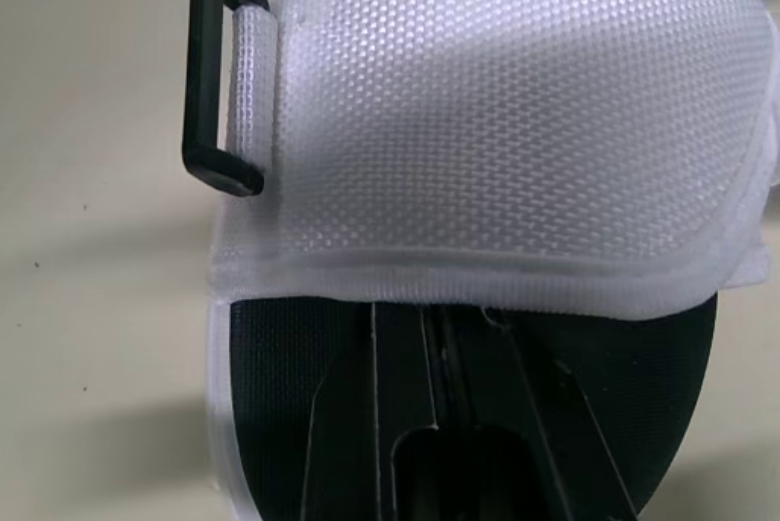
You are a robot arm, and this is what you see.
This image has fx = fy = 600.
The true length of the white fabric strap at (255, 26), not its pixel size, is 21 mm.
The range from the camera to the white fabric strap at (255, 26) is 78 mm.
